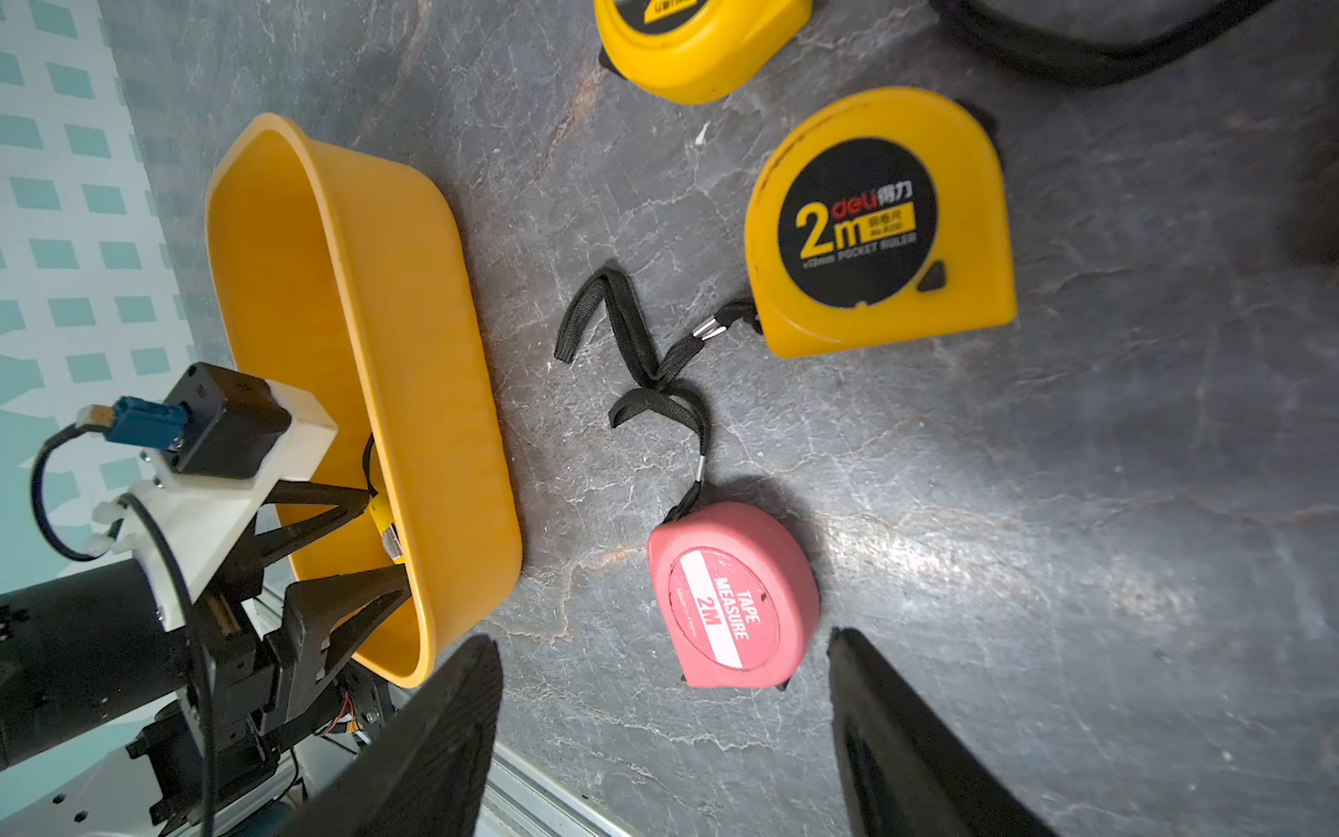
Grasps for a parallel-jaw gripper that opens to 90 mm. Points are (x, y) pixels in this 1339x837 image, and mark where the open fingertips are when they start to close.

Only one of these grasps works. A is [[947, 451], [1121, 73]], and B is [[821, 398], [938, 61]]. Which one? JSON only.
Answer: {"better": "B", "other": "slips"}

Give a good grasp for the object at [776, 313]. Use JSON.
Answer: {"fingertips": [[865, 81], [877, 376]]}

